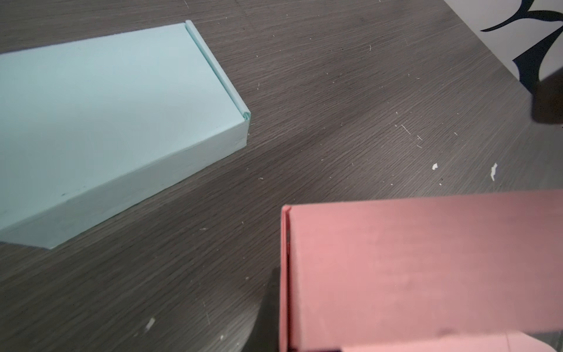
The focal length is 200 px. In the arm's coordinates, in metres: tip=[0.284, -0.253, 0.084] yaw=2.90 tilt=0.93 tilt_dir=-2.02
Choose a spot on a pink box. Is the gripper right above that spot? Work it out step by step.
Pink box: pixel (417, 274)
Spot straight below the gripper: (286, 281)
Gap right in the image ≈ 0.027 m
Gap up in the image ≈ 0.004 m
Image right, in the arm's axes = (cos(yaw), sin(yaw)) = (cos(2.90), sin(2.90)) = (-0.971, 0.239)
Image up, in the arm's axes = (-sin(yaw), cos(yaw)) = (-0.239, -0.971)
Move = gap right × image right + gap up × image up = 0.027 × (-0.971, 0.239) + 0.004 × (-0.239, -0.971) = (-0.027, 0.003) m
New position = tip + move = (0.284, -0.253) + (-0.027, 0.003) = (0.257, -0.250) m
Distance to move = √((-0.027)² + 0.003²) = 0.027 m
Lined up (within 0.02 m)? 0.027 ≥ 0.02, so no
